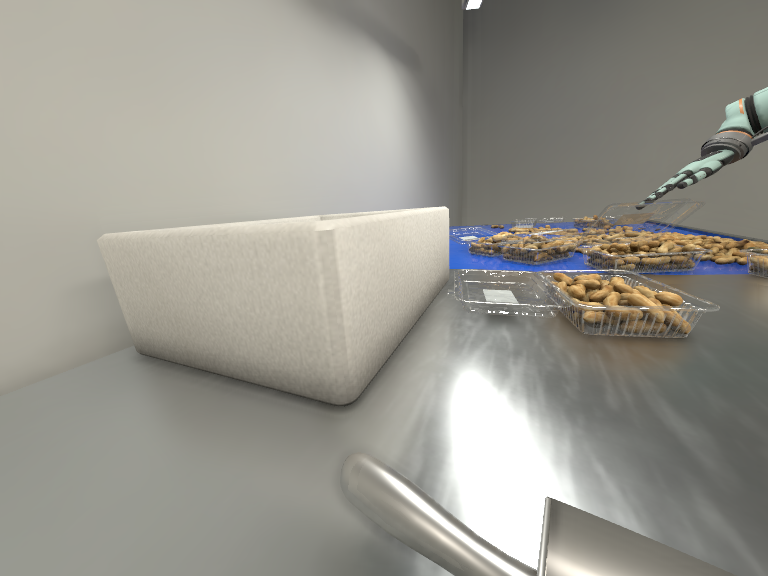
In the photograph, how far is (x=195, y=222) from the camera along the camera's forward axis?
19.49 inches

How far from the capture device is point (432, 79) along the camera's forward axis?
1634 millimetres

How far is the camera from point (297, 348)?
22.4 cm

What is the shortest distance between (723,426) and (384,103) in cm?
126.9

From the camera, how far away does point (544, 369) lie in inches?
10.17

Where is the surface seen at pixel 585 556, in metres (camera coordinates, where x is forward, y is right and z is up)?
(0.112, 0.082, -0.109)

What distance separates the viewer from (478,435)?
0.626ft

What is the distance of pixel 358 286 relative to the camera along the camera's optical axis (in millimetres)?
222

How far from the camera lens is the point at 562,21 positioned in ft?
6.531

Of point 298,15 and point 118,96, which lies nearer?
point 118,96

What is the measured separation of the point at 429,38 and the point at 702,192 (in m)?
2.137

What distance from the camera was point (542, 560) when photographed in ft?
0.319

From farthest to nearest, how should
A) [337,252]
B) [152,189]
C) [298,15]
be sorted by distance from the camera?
1. [298,15]
2. [152,189]
3. [337,252]

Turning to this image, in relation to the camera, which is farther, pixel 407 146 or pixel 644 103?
pixel 644 103

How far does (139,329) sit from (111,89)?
345 millimetres

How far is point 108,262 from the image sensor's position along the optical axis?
308 millimetres

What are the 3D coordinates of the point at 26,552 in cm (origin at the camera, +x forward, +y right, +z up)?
(14.1, -18.3, -13.5)

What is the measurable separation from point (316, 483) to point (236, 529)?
1.70 inches

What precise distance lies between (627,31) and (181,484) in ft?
10.110

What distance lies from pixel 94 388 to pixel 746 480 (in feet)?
1.672

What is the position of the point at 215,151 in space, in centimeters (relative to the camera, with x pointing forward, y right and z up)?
(51.9, -31.7, 25.7)

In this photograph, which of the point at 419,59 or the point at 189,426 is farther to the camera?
the point at 419,59

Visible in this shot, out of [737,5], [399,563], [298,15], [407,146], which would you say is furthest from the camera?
[737,5]
